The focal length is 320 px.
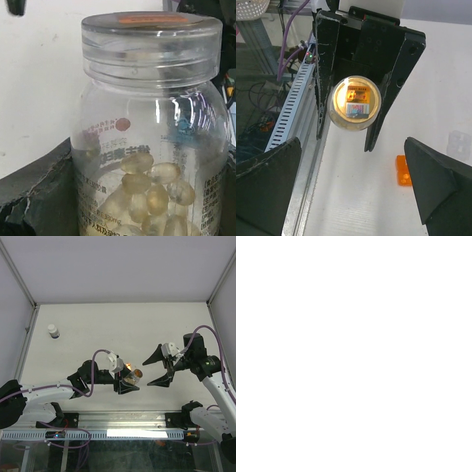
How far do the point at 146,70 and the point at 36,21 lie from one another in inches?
18.04

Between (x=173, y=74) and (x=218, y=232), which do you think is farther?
(x=218, y=232)

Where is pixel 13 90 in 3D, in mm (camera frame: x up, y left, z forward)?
(35, 130, 408)

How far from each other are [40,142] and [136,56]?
0.313 meters

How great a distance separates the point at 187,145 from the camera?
80 mm

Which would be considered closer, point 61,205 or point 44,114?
point 61,205

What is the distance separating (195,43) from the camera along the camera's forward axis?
0.073 m

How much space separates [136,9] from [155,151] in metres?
0.503

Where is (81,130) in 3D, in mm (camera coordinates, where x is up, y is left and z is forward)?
(-3, 10, 93)

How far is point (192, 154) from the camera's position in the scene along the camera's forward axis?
0.081 metres

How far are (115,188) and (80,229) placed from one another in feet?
0.114

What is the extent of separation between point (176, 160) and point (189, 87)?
19 mm

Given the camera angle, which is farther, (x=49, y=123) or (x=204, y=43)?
(x=49, y=123)

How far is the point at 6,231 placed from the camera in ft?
0.213

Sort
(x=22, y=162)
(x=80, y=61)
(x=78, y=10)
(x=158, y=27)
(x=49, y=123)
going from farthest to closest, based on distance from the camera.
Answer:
1. (x=78, y=10)
2. (x=80, y=61)
3. (x=49, y=123)
4. (x=22, y=162)
5. (x=158, y=27)

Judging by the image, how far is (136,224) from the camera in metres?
0.087

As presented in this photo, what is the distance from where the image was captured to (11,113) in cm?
38.8

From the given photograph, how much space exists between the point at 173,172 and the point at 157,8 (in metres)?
0.519

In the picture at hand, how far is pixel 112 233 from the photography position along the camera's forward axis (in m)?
0.090

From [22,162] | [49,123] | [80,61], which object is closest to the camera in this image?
[22,162]

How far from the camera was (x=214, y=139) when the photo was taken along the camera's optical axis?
0.087 metres

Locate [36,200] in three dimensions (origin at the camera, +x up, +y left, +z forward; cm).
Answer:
(-2.0, 1.9, 7.9)

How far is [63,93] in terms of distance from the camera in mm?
414
